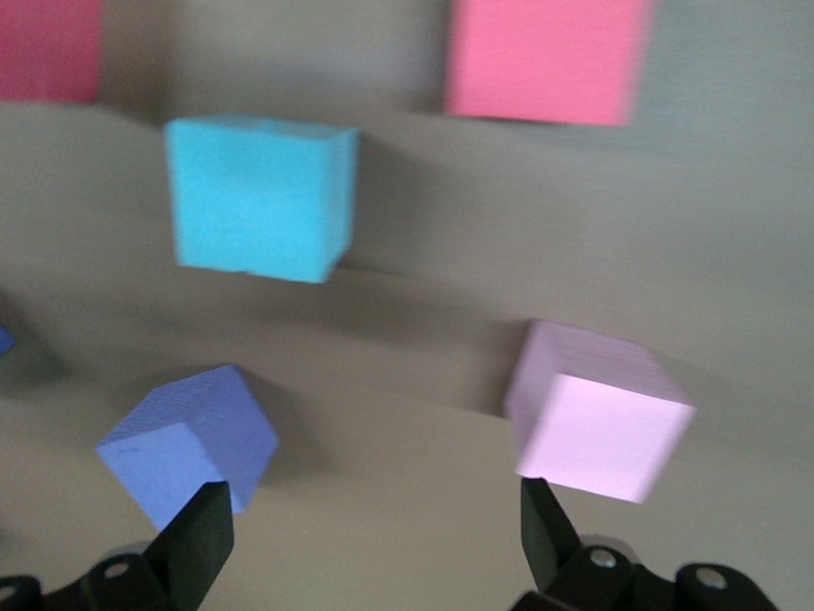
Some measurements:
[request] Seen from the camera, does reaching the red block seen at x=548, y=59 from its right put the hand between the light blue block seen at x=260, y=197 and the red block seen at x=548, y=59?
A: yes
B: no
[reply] B: no
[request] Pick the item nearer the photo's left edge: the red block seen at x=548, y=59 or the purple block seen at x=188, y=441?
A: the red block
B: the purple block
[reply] B: the purple block
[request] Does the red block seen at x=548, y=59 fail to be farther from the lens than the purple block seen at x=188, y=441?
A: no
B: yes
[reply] B: yes
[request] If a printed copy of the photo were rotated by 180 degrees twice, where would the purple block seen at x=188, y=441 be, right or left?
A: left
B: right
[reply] A: left
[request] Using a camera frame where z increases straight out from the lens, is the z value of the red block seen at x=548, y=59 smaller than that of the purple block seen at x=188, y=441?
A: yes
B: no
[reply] A: yes
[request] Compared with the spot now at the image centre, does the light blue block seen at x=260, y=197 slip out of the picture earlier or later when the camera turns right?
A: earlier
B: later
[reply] A: earlier
